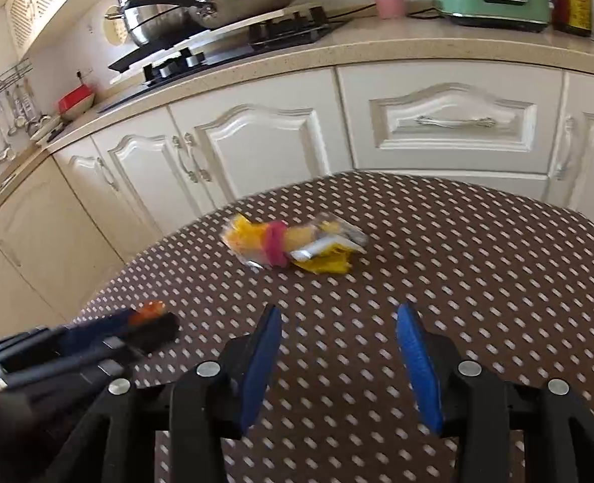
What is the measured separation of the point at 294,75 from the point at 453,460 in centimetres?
56.6

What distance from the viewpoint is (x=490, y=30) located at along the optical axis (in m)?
0.39

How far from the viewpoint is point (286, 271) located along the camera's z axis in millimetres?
226

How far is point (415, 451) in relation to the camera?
0.12 metres

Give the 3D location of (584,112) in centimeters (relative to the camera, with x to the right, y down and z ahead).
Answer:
(49.2, -22.6, 32.7)

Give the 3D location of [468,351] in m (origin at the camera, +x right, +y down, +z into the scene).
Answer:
(0.091, 0.062, 0.143)

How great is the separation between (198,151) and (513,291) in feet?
2.33

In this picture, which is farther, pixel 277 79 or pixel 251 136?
pixel 251 136

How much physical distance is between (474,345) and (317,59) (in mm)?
485

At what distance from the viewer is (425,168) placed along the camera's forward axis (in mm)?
550

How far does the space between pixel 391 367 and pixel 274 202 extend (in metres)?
0.19

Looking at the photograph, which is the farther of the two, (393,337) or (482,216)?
(482,216)

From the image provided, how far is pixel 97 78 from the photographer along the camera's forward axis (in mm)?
1308

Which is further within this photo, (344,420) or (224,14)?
(224,14)

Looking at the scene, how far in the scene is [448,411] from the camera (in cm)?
5.8

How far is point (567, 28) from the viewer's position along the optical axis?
1.231 feet

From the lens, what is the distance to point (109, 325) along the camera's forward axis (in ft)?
0.51
